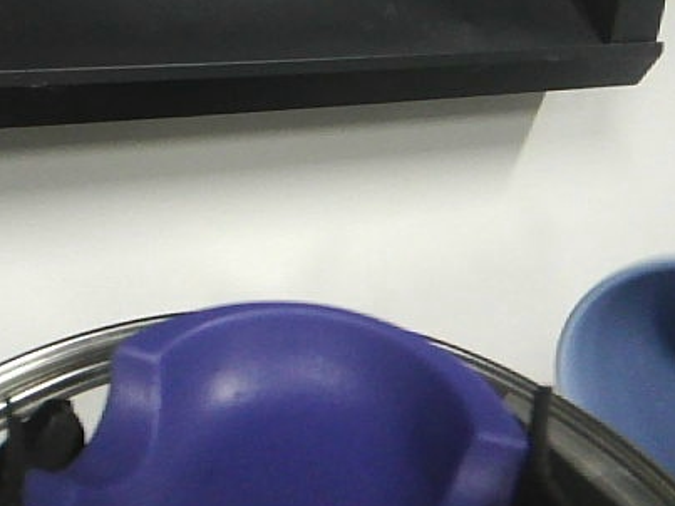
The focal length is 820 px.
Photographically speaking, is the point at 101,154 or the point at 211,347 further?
the point at 101,154

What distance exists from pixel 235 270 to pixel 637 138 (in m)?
0.29

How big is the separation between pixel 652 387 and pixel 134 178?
0.809ft

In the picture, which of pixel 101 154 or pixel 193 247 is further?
pixel 193 247

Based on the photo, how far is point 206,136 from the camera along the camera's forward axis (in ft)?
1.36

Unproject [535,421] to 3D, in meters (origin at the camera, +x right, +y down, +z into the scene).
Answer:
(0.026, 0.022, 0.113)

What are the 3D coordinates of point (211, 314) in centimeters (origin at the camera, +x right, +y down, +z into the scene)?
(-1.8, 0.9, 11.6)

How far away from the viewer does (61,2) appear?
12.54 inches

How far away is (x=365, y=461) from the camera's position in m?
0.11

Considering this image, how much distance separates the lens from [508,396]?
0.572 ft

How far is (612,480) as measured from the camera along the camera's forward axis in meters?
0.10

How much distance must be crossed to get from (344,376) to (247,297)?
13.44 inches

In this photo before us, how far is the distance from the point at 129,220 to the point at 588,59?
0.25 m

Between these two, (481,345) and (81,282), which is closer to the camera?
(81,282)

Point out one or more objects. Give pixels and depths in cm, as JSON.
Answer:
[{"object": "rounded purple-blue knob", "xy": [272, 490], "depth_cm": 10.5}]

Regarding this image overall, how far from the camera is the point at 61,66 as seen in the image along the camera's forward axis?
0.31 m

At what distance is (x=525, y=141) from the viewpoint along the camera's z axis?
520 mm

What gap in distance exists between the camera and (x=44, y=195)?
1.248 ft
